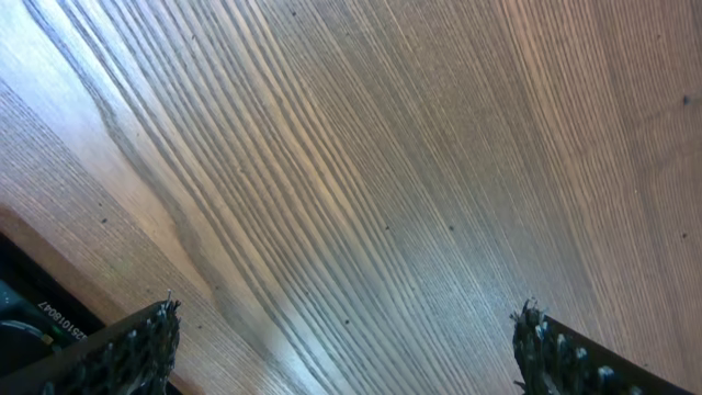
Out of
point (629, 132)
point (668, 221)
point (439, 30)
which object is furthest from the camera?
point (668, 221)

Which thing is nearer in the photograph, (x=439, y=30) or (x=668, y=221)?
(x=439, y=30)

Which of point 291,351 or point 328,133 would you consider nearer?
point 328,133

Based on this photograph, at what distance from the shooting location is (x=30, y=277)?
9.75 inches

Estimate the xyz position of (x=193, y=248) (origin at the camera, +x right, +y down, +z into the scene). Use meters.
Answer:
(-0.114, 0.036, 0.256)

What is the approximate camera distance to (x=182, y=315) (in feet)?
0.913

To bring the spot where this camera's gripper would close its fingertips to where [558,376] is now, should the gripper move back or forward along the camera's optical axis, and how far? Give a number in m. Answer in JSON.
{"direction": "back", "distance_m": 0.017}

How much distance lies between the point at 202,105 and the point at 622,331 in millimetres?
380

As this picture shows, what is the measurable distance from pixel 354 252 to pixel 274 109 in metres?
0.116

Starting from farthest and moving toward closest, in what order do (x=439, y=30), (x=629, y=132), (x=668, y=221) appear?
(x=668, y=221), (x=629, y=132), (x=439, y=30)

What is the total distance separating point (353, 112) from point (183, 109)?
105 millimetres

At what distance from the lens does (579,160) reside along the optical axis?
0.242 m

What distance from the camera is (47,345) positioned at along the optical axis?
9.47 inches

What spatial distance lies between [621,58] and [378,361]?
283 millimetres

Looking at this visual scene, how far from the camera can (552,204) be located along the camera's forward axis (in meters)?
0.255

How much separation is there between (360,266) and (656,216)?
0.736ft

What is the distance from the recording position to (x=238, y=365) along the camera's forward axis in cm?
30.1

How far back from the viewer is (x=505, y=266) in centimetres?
27.3

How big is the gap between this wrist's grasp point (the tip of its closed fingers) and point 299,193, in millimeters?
156

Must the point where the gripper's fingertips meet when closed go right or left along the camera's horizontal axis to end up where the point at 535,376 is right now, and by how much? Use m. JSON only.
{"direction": "right", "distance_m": 0.046}

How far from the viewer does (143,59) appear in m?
0.206

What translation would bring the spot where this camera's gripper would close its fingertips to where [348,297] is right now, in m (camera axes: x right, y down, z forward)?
(-0.002, 0.043, 0.183)

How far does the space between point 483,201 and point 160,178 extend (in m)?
0.220

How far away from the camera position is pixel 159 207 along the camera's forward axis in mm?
242

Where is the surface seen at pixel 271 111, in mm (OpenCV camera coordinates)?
(-50, -54, 221)

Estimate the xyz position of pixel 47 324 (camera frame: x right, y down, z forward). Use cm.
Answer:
(-21.1, 8.7, 24.4)

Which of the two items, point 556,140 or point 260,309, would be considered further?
point 260,309
